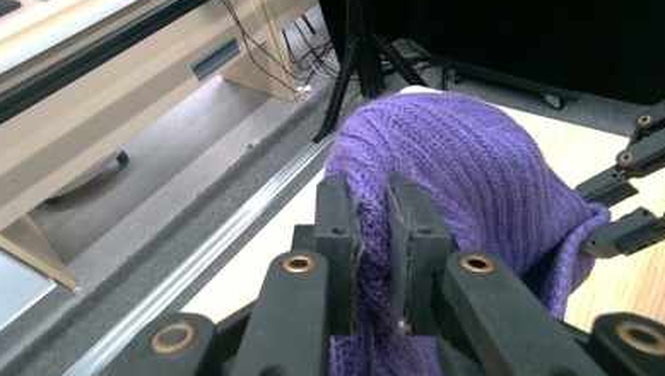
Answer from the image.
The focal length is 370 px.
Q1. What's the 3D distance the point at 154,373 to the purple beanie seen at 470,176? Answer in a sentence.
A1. Measured point to point, the point at 154,373 and the purple beanie seen at 470,176 are 0.113 m apart.

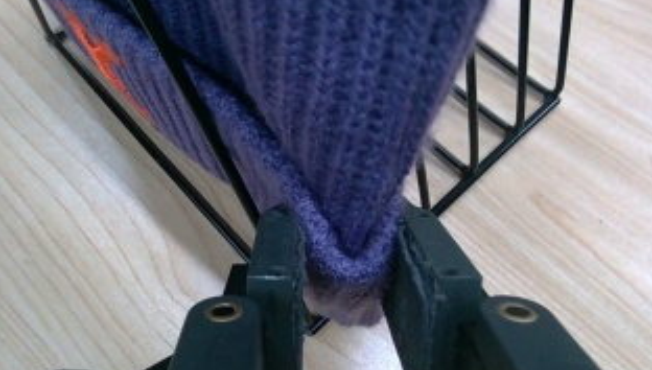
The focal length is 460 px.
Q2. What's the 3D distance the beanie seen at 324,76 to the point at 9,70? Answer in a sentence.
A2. Measured point to point, the beanie seen at 324,76 and the point at 9,70 are 0.216 m apart.

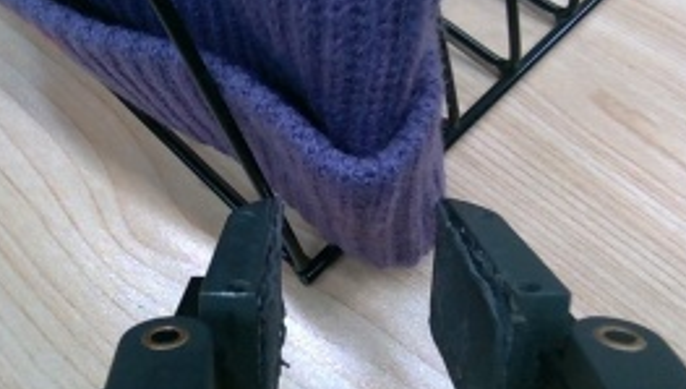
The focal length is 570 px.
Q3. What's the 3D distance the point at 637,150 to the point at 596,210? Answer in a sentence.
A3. Measured point to point, the point at 637,150 and the point at 596,210 are 0.027 m apart.

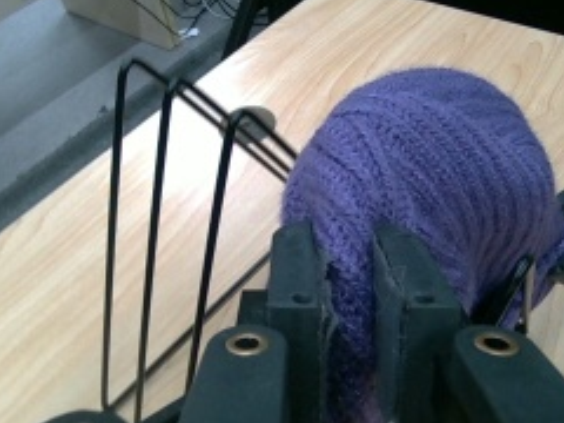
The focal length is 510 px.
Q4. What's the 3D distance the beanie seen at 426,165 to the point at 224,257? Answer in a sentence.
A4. Measured point to point, the beanie seen at 426,165 and the point at 224,257 are 0.247 m apart.

